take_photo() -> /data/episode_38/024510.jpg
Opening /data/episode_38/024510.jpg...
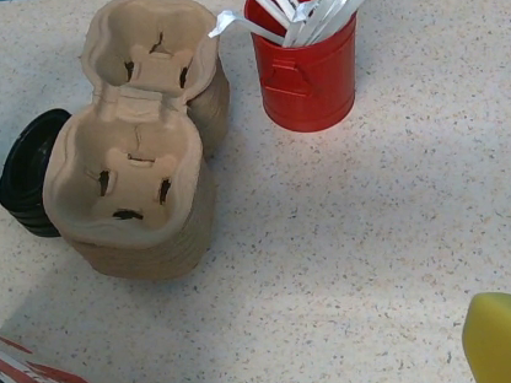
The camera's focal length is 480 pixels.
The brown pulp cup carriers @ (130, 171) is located 0.291 m from the end effector's fingertips.
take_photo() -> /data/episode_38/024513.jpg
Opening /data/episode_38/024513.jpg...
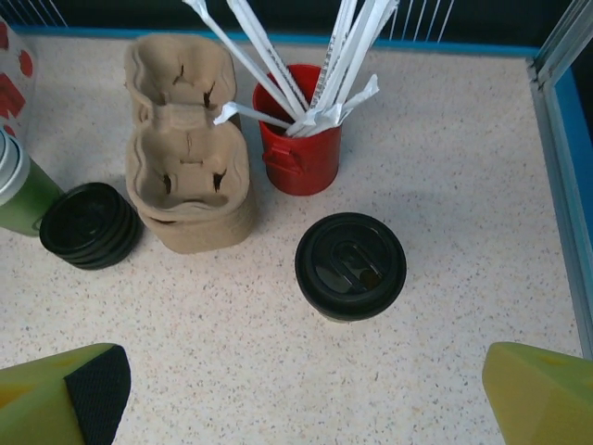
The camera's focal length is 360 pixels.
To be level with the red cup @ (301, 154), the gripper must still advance 0.288 m.
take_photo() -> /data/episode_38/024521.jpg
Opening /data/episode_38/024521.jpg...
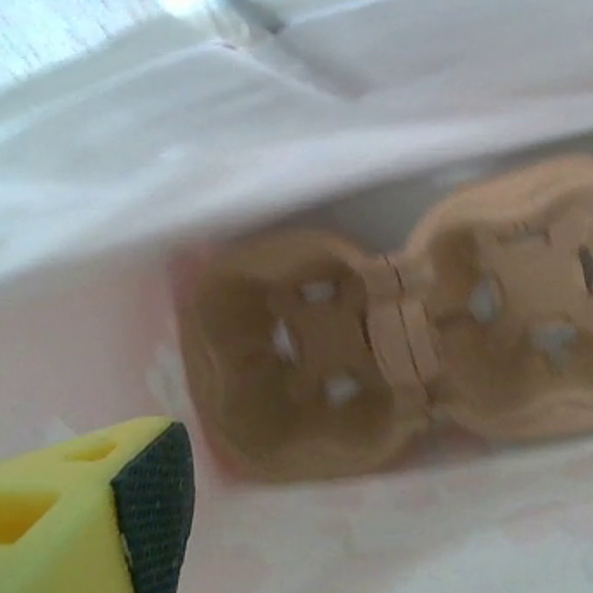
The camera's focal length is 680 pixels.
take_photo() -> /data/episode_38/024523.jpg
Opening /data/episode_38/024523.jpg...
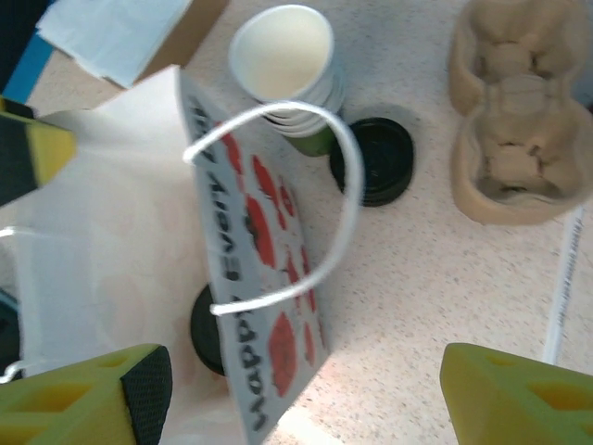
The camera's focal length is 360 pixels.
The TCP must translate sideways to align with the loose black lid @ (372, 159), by 0.079 m right.
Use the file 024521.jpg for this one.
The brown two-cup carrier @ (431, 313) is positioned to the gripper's right.
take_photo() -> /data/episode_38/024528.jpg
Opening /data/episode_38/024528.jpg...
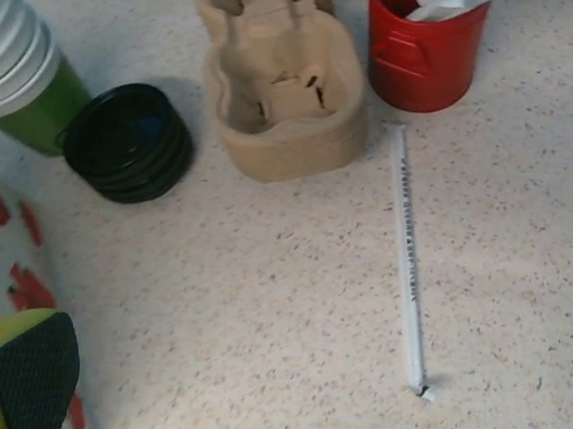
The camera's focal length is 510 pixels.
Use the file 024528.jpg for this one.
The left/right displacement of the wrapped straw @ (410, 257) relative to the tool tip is 0.067 m right.
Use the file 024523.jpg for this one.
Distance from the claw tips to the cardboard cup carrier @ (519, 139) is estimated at 0.347 m.
